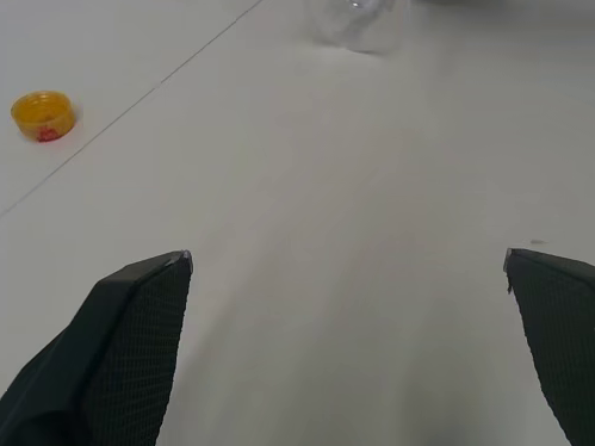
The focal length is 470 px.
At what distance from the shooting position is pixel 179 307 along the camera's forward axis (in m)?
0.10

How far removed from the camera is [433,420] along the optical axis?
0.15 meters

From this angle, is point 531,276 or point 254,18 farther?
point 254,18

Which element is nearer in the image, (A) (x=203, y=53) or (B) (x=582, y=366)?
(B) (x=582, y=366)

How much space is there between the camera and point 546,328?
0.09m

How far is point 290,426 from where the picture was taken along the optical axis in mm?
151

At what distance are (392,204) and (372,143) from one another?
0.135 feet

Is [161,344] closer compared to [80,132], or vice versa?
[161,344]

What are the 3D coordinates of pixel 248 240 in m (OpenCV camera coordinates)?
(-0.021, 0.007, 0.202)

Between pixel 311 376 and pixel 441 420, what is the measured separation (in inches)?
1.74

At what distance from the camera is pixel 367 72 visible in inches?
10.66

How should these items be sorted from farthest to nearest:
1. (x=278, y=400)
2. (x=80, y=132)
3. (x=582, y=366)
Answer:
1. (x=80, y=132)
2. (x=278, y=400)
3. (x=582, y=366)

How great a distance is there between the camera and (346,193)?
0.704ft

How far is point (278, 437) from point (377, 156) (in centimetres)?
13.5

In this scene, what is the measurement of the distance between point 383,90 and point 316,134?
50 mm

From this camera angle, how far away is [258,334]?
17.4 cm

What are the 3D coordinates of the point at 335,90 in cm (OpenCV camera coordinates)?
(2.1, -7.5, 26.4)

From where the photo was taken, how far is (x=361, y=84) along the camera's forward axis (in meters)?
0.26

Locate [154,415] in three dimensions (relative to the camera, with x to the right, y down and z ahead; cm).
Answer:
(-2.4, 3.2, 7.9)

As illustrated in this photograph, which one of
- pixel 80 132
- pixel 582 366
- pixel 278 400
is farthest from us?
pixel 80 132

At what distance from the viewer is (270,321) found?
0.18m

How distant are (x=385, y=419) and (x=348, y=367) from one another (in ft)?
0.07

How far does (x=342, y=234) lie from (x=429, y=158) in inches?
2.44
